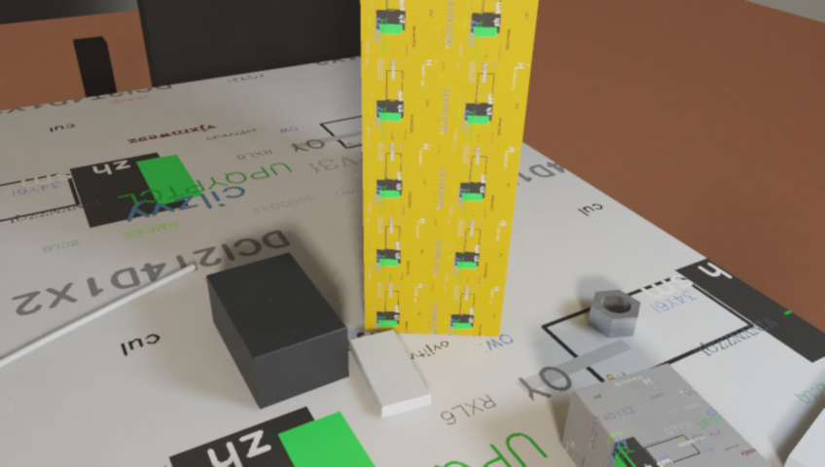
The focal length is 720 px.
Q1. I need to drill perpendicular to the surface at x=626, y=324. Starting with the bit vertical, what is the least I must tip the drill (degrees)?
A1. 90

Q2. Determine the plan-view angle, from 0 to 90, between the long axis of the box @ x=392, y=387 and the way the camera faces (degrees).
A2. 22

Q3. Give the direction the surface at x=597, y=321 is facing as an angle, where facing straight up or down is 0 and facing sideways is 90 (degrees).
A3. 90

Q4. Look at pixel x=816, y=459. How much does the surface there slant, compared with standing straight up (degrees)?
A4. 90

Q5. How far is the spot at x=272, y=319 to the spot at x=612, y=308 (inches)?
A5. 10

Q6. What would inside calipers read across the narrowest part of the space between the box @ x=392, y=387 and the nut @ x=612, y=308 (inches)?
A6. 5

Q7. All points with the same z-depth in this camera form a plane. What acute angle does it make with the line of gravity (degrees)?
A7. 32

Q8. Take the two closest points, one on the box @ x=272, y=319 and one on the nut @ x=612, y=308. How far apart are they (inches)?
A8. 7

